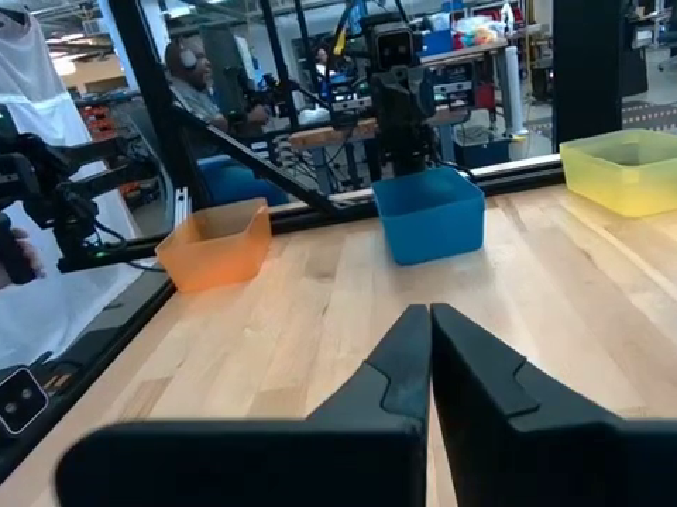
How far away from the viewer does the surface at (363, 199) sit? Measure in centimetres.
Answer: I'd estimate 75.9 centimetres.
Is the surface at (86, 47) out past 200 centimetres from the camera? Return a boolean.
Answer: True
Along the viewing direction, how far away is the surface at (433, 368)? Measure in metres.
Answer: Approximately 0.087 metres.
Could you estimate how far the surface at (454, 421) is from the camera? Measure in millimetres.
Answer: It's 80 millimetres away.
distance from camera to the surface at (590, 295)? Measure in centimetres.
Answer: 39.4 centimetres.
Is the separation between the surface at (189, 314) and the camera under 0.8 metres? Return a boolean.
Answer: True
